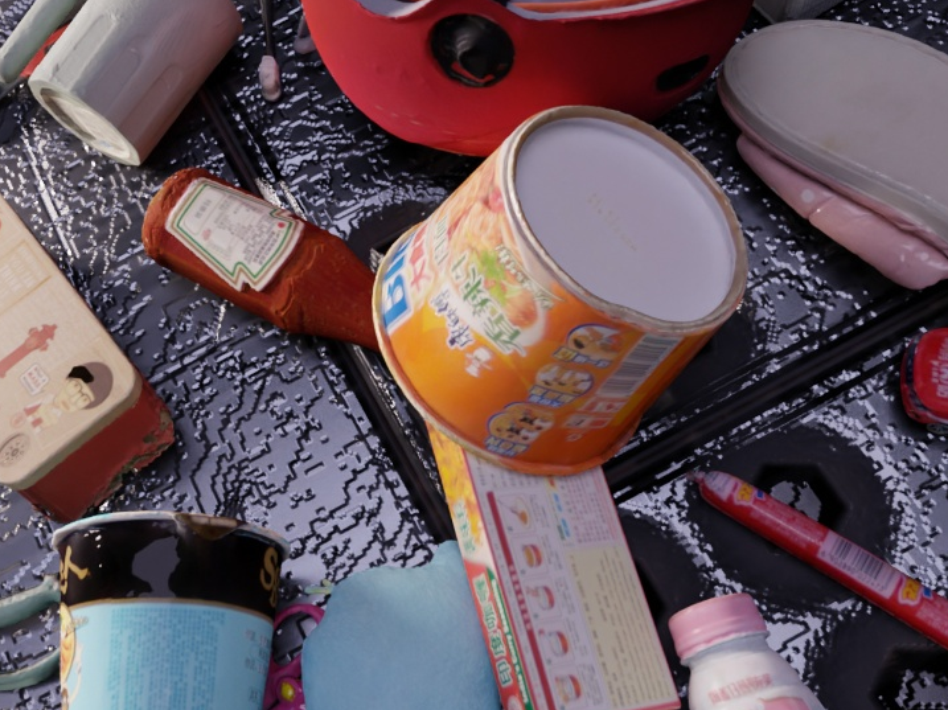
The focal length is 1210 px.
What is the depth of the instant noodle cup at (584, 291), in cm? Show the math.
Edge pixels: (693, 156), (427, 423)
True size ≈ 17.3 cm
Apparent size = √((693 - 427)² + (423 - 156)²) = 377 px
Distance from the camera = focal length · true size / apparent size = 1210 · 17.3 / 377 = 55.5 cm
